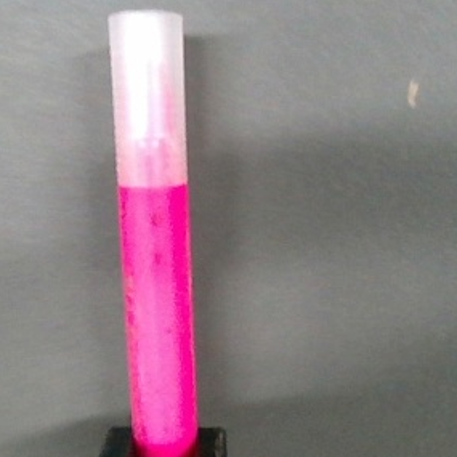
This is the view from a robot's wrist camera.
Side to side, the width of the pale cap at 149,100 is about 14 mm.
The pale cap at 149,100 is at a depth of 123 mm.
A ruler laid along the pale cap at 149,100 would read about 34 mm.
